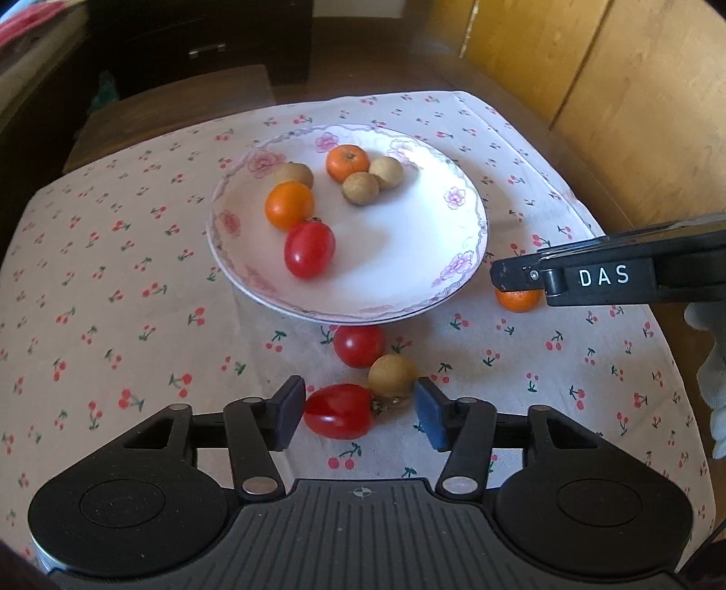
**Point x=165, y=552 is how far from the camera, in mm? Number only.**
38

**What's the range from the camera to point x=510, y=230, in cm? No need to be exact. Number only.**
26

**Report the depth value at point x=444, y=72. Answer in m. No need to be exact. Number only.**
0.94

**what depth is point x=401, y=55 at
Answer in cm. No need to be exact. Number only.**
102

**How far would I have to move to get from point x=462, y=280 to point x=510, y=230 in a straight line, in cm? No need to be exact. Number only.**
11

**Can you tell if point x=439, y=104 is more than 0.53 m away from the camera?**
No.

